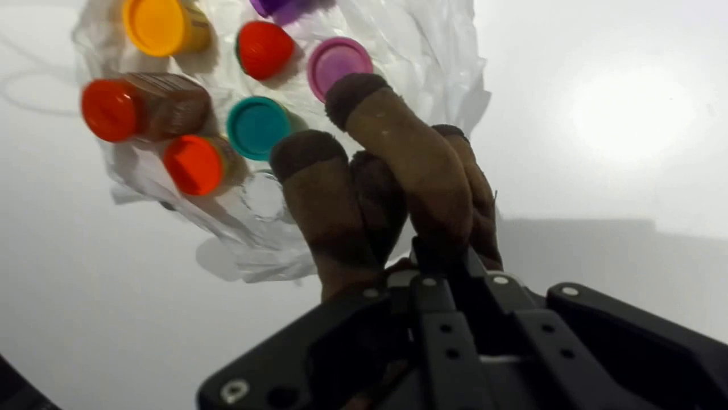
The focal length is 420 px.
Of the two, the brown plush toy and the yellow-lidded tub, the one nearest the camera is the brown plush toy.
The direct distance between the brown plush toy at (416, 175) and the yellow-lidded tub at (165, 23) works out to 285 millimetres.
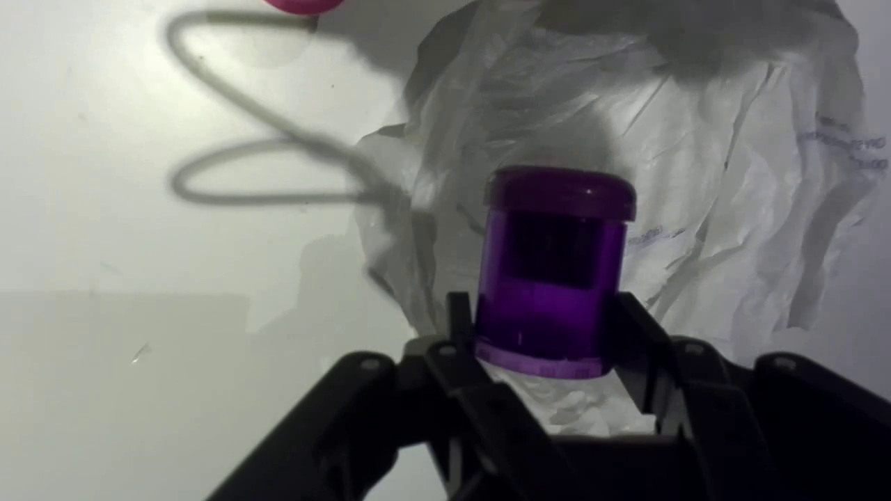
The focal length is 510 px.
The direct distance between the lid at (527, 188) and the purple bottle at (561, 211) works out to 11 millimetres.
